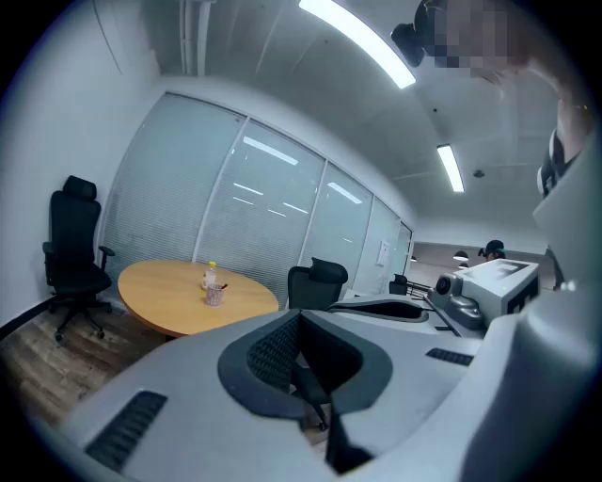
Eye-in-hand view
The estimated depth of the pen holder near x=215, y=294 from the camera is 62.1 cm.
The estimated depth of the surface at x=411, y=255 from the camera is 314.9 cm.
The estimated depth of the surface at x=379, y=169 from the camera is 227.0 cm.
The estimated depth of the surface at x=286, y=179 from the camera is 153.2 cm.
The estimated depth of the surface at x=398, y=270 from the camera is 296.1 cm.
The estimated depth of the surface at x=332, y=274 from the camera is 98.4 cm.
